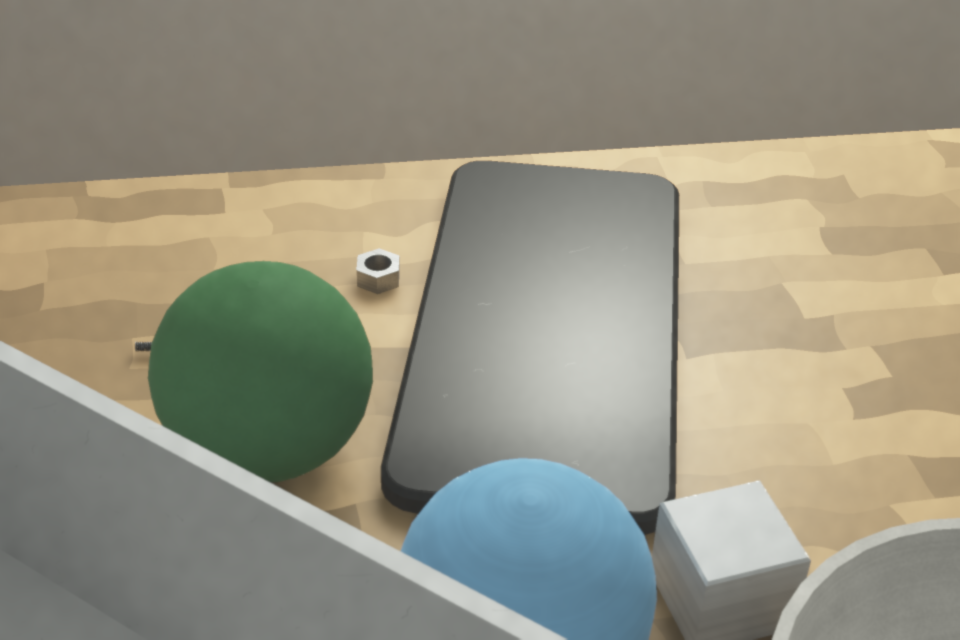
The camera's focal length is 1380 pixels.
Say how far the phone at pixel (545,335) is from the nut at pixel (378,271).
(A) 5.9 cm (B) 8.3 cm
(A) 5.9 cm
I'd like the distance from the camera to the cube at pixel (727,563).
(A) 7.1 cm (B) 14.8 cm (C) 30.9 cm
(C) 30.9 cm
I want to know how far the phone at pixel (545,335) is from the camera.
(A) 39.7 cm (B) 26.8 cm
(A) 39.7 cm
